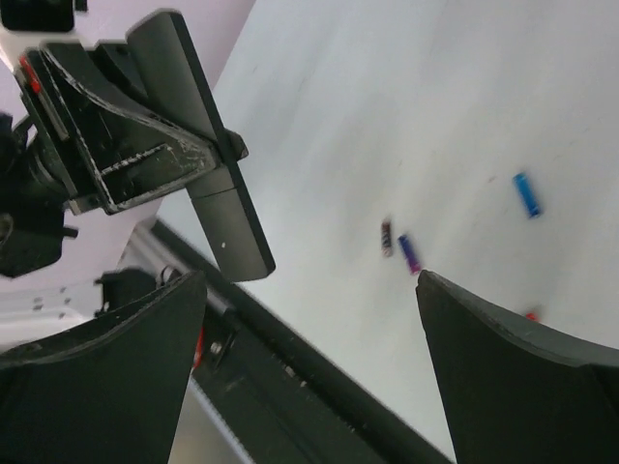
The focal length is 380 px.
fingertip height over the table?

The drop is 0.253 m.

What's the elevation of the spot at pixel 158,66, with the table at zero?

It's 0.293 m up.

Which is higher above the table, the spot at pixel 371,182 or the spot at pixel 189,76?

The spot at pixel 189,76 is higher.

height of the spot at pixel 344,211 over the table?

It's 0.000 m up.

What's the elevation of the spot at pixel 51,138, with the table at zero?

Its height is 0.311 m.

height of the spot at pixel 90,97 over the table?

Its height is 0.308 m.

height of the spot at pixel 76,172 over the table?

It's 0.296 m up.

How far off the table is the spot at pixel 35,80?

Its height is 0.327 m.

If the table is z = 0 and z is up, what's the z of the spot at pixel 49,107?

Its height is 0.318 m.

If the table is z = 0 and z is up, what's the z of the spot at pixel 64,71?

It's 0.320 m up.

